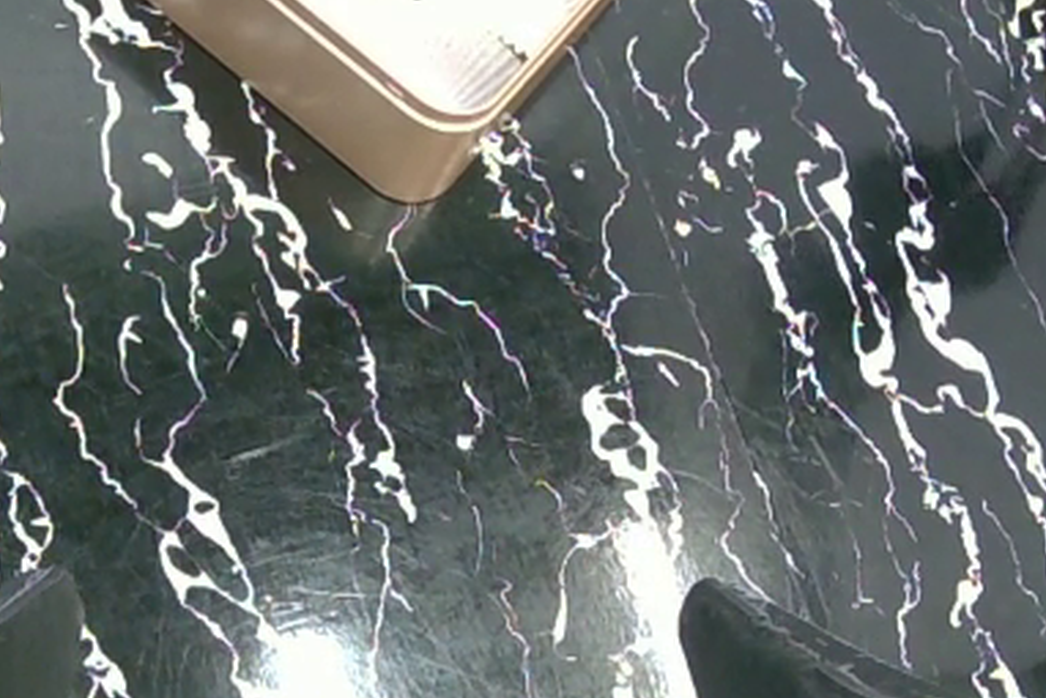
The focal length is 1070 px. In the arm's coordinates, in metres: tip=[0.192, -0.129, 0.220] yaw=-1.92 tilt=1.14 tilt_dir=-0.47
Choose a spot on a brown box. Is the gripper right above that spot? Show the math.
Brown box: pixel (231, 6)
Where the gripper would land: (224, 689)
Error right in the image: about -0.013 m
Error up in the image: about 0.229 m
Image right, in the arm's axes = (cos(yaw), sin(yaw)) = (cos(-1.92), sin(-1.92)) = (-0.342, -0.940)
Image up, in the arm's axes = (-sin(yaw), cos(yaw)) = (0.940, -0.342)
Move = error right * image right + error up * image up = -0.013 * (-0.342, -0.940) + 0.229 * (0.940, -0.342) = (0.220, -0.066) m
New position = tip + move = (0.192, -0.129) + (0.220, -0.066) = (0.412, -0.195) m
Distance to move = sqrt(0.220^2 + (-0.066)^2) = 0.230 m
Lined up (within 0.02 m)? 0.230 >= 0.02, so no
